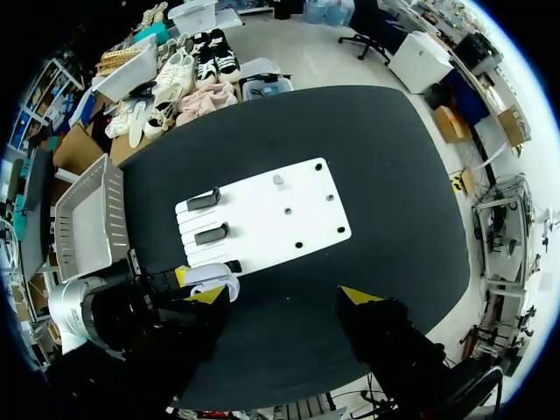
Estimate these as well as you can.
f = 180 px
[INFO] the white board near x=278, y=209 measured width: 15.9 cm
